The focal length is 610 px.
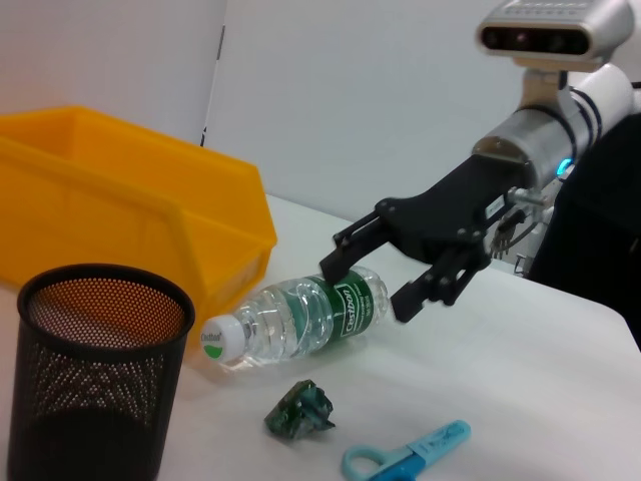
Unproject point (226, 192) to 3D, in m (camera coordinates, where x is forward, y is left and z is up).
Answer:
(0.540, 0.077, 0.044)

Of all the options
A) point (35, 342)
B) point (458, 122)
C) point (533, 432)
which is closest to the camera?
point (35, 342)

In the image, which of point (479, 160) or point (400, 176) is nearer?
point (479, 160)

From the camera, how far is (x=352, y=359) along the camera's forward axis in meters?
0.509

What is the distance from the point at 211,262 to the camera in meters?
0.551

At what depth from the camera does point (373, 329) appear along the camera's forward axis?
0.566m

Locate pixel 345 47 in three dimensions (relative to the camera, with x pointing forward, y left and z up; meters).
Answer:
(0.782, -0.040, 0.249)

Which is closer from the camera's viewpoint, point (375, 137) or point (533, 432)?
point (533, 432)

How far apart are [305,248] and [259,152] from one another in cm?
20.7

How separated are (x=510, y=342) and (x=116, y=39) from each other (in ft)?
1.604

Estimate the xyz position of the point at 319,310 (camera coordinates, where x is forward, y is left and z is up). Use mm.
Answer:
(473, -5, -52)

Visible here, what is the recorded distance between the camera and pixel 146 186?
21.90 inches

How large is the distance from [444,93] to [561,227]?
37.5cm

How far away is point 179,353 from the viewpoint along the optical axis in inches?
11.84

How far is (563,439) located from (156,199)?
0.360 meters

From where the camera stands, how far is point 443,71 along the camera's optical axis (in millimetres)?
766

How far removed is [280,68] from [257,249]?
37.5cm

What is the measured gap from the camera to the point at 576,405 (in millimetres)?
537

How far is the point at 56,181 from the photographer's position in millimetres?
431

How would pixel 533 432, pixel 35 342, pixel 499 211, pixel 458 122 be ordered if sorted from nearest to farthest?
pixel 35 342 < pixel 499 211 < pixel 533 432 < pixel 458 122

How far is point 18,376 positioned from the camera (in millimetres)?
293

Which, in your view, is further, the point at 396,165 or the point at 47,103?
the point at 396,165
